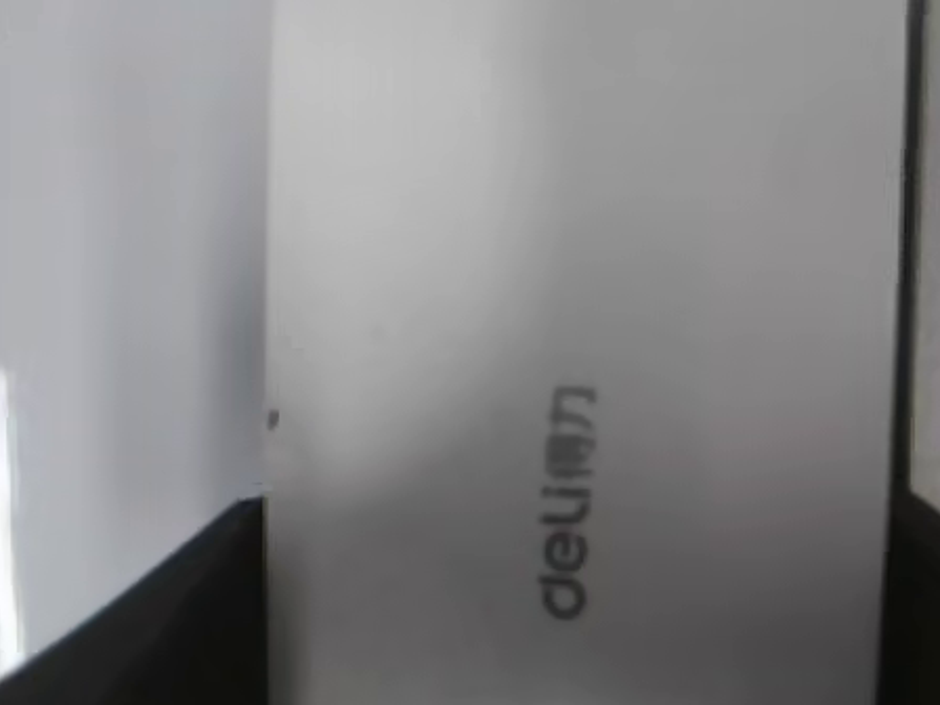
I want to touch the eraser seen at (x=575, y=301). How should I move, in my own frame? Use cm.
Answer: Right by 0.1 centimetres, up by 3.7 centimetres, back by 0.9 centimetres
